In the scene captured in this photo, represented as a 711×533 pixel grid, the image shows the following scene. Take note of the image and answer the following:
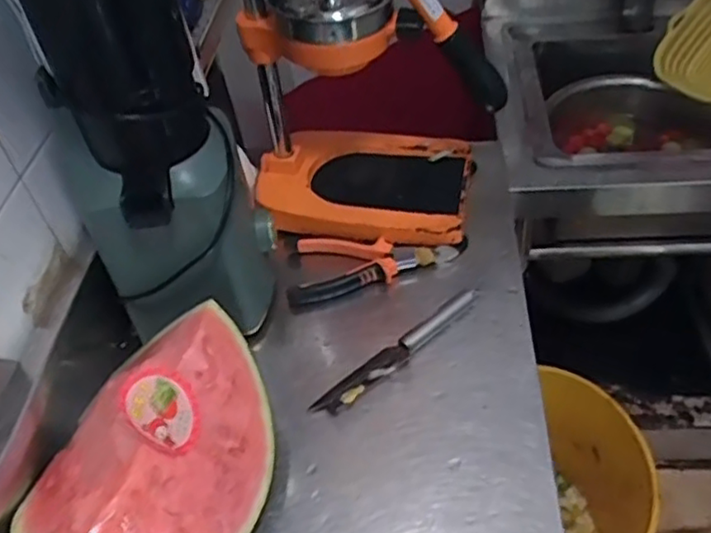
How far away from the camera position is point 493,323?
669mm

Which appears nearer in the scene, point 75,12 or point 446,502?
point 75,12

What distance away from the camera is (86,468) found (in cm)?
48.0

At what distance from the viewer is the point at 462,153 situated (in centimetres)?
84.1

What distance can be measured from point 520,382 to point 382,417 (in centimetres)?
13.2

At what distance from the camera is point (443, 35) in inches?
26.28

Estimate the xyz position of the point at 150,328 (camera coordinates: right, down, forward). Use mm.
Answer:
(-201, 61, 653)

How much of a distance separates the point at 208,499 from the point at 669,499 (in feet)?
3.762

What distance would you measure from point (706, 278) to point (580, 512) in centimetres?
52.3

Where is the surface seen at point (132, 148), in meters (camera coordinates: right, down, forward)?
(-0.183, -0.097, 0.546)

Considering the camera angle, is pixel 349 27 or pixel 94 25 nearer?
pixel 94 25

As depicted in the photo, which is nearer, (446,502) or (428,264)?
(446,502)

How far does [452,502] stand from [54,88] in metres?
0.458

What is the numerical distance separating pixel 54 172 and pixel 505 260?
47.3cm

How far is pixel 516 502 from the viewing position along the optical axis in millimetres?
533

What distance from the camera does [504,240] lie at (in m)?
0.766

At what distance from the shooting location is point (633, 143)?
105.1 cm

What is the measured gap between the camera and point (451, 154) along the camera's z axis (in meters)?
0.842

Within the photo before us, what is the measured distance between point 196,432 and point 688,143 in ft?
2.831

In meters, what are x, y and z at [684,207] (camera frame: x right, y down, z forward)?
(0.426, -0.076, 0.855)

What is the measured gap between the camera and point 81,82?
50.7 cm

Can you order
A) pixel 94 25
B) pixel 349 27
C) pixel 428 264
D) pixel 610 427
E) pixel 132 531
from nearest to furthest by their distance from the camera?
pixel 132 531 → pixel 94 25 → pixel 349 27 → pixel 428 264 → pixel 610 427

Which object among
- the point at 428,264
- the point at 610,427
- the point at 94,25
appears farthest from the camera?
the point at 610,427
